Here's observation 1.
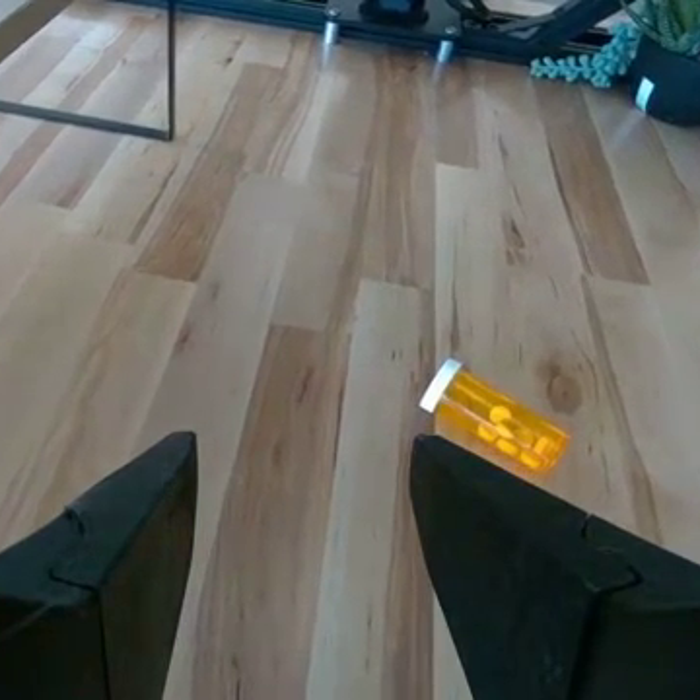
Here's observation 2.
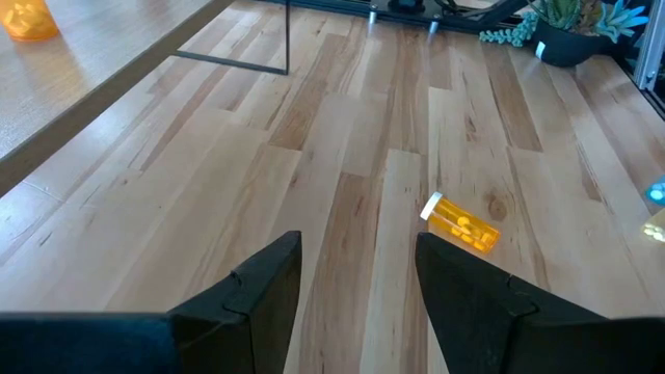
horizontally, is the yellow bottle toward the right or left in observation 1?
right
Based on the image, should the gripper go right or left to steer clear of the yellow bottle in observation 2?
left
